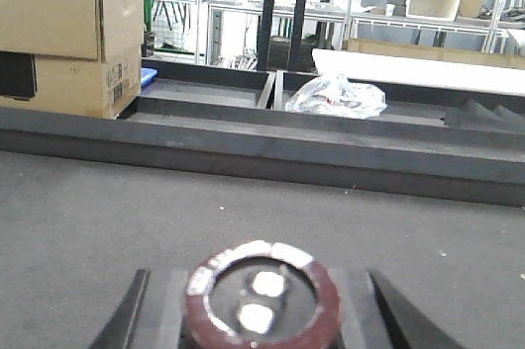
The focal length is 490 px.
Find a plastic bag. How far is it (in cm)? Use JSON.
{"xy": [328, 94], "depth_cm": 147.5}
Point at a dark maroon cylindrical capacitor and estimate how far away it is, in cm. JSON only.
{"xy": [262, 305], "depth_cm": 8.9}
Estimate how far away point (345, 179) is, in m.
0.79
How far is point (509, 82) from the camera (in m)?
1.98
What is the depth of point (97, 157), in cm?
80.1
